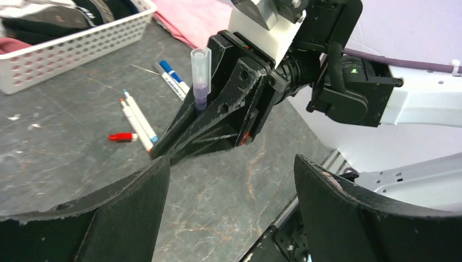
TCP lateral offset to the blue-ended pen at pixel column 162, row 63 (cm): 14.7 to the left
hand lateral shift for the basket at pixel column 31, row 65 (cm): 26.5 to the left
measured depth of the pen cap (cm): 16.4
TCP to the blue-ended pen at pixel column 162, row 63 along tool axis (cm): 34.4
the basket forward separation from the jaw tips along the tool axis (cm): 18.5
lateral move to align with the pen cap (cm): 2.1 to the left
